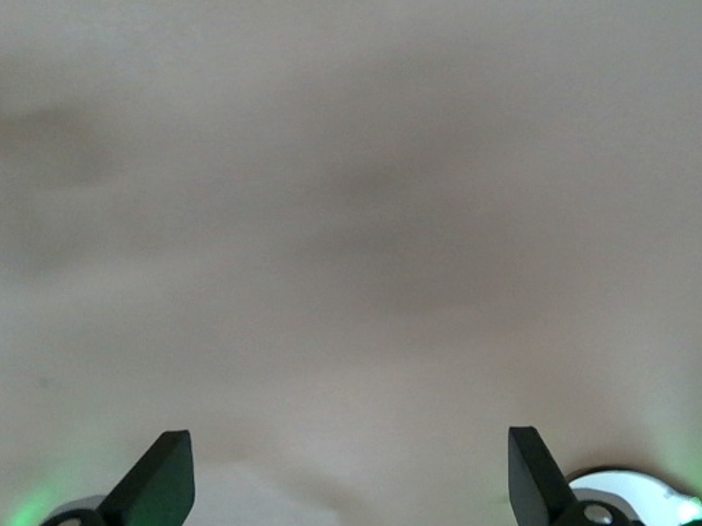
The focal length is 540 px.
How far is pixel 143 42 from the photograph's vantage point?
477 mm

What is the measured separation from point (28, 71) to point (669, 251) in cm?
61.6

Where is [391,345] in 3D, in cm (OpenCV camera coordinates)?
(4.4, 8.8, 57.9)

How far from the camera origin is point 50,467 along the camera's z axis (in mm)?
796

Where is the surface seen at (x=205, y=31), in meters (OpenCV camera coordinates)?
(-0.124, -0.199, 0.460)

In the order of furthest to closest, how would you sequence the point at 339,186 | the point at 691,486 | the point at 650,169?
the point at 691,486 > the point at 339,186 > the point at 650,169

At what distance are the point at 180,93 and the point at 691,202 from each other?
1.514 feet

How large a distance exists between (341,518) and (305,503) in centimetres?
5.3

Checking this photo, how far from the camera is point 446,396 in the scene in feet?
1.954

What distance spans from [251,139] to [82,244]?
24.4cm

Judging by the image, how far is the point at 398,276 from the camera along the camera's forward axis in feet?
1.758

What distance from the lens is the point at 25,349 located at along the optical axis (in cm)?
69.9

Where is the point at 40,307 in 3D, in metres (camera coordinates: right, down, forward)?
(-0.368, 0.053, 0.661)

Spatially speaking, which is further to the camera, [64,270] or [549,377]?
[64,270]

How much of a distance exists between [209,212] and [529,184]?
1.022ft

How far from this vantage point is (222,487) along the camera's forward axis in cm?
75.0

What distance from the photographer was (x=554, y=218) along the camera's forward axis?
470 millimetres

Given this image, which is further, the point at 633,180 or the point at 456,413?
the point at 456,413

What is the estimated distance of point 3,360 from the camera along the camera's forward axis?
718 mm

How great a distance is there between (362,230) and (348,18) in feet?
0.627

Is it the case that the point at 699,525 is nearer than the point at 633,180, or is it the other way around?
the point at 699,525

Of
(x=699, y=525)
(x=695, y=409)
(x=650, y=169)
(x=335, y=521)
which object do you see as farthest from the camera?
(x=335, y=521)

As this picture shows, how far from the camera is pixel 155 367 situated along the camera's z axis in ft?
2.188
